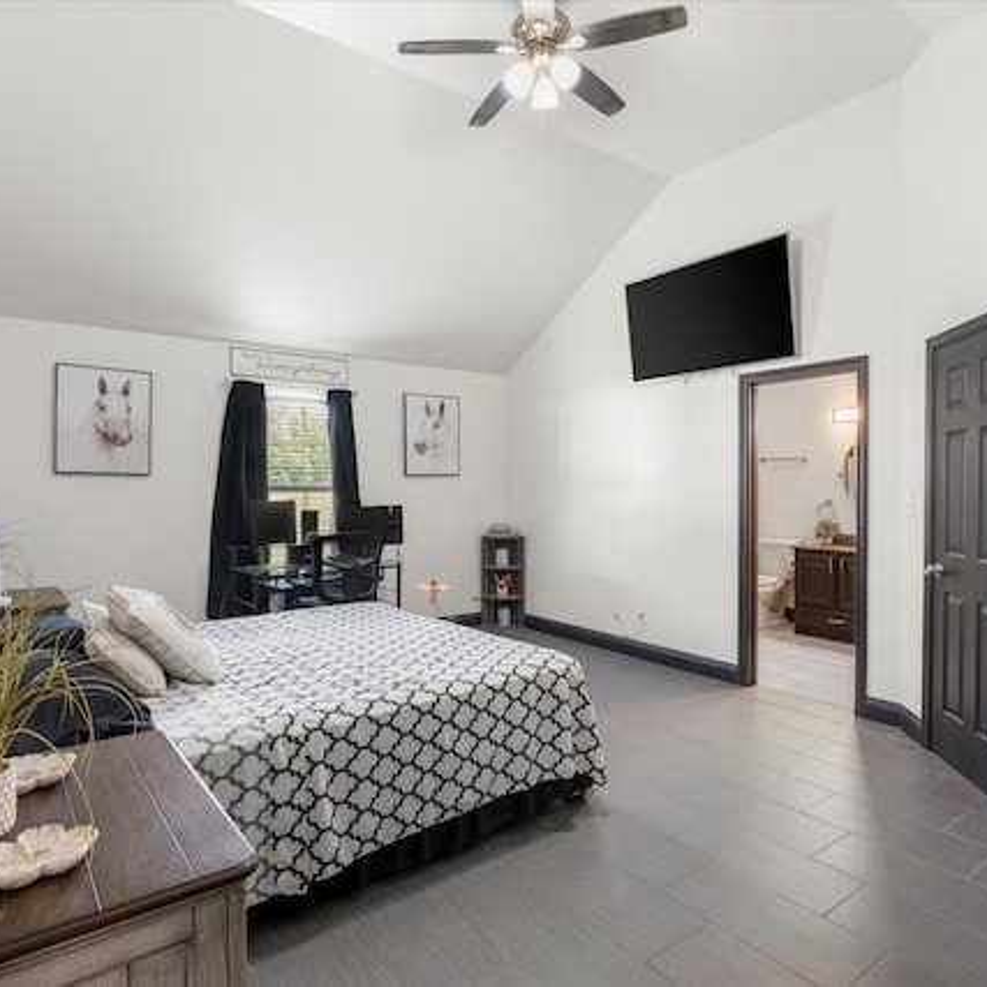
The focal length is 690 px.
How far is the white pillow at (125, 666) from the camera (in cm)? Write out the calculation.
Endpoints: (85, 629), (165, 693)
Real size ≈ 35.5 cm
Size in pixels = sqrt((165 - 85)^2 + (693 - 629)^2) = 102 px
Distance from the camera = focal length * real size / size in pixels = 690 * 35.5 / 102 = 240.1 cm
